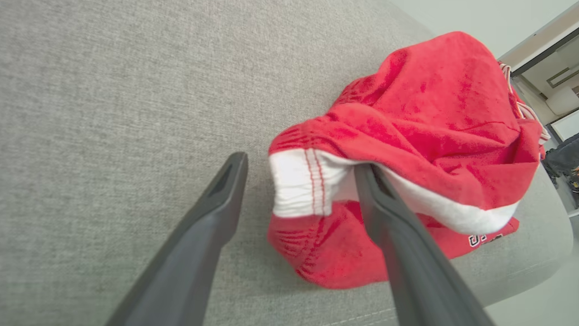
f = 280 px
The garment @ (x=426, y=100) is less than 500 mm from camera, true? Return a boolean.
true
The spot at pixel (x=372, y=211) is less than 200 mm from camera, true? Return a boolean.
true
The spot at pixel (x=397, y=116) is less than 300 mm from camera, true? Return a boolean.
true
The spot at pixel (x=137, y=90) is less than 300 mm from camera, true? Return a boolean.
true
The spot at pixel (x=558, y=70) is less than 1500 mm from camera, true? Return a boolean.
false
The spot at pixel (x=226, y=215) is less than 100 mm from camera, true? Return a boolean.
true
